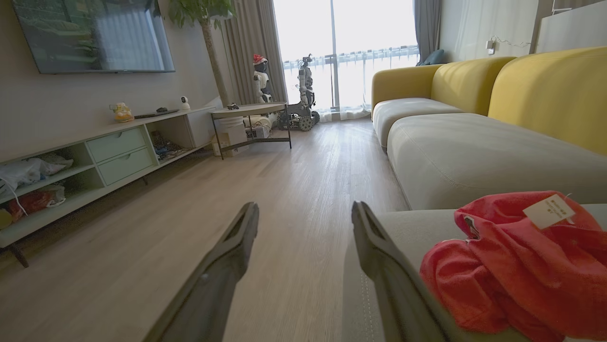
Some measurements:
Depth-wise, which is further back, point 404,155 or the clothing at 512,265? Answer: Point 404,155
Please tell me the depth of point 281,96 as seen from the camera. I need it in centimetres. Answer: 380.1 centimetres
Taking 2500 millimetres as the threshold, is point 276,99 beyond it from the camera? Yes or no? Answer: Yes
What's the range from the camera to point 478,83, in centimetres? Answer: 154.6 centimetres
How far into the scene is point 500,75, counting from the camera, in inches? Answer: 53.1 inches
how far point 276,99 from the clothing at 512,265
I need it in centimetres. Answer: 387.9 centimetres
